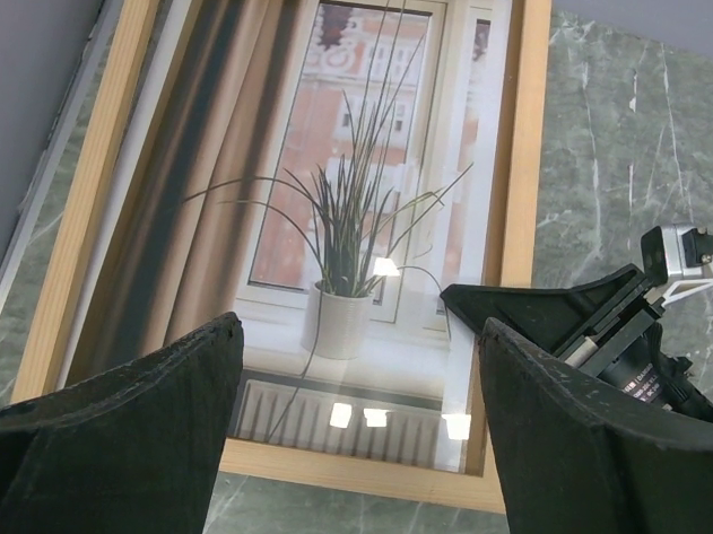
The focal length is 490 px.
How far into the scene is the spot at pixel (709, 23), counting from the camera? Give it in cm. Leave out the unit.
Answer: 49
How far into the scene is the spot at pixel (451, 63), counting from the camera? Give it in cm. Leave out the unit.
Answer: 43
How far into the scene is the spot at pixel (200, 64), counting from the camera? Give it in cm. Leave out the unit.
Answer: 42
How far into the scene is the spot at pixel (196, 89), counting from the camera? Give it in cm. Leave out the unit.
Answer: 42
